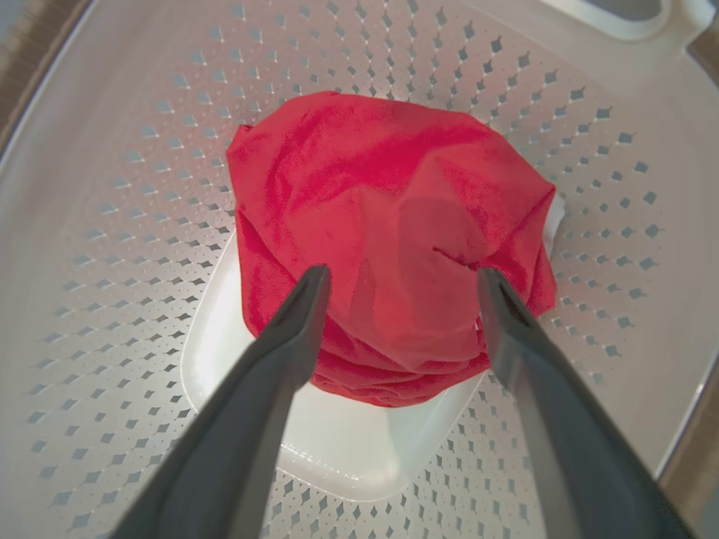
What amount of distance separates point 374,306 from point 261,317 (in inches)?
2.86

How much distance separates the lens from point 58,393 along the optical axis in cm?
17.4

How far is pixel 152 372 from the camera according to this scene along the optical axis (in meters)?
0.226

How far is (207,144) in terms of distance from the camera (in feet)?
0.618

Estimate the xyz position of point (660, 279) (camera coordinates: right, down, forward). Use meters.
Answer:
(0.118, 0.004, 0.132)

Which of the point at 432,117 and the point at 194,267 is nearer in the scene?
the point at 432,117

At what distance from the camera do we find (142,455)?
0.695 feet

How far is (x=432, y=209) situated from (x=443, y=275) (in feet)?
0.095

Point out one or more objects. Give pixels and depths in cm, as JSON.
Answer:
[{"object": "red clothing", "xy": [379, 188], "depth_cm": 17.7}]

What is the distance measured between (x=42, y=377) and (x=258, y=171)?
0.131 meters

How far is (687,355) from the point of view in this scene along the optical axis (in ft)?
0.366

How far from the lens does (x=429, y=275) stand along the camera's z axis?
158 mm

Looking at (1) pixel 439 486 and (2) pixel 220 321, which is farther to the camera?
(2) pixel 220 321

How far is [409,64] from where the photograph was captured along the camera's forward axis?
17.9cm

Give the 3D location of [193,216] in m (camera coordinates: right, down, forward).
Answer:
(-0.090, -0.029, 0.208)

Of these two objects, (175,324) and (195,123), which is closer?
(195,123)

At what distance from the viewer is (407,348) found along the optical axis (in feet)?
0.544

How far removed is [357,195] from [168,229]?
10.4cm
